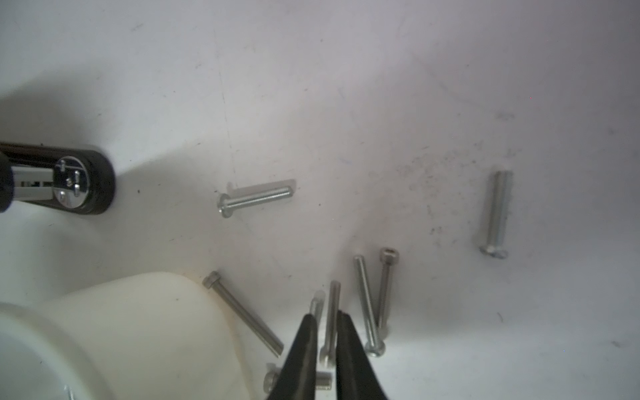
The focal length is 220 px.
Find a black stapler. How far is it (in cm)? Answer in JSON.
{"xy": [69, 184], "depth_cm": 12.9}
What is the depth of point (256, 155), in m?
0.11
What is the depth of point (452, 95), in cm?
9.4
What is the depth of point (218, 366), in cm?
10.1
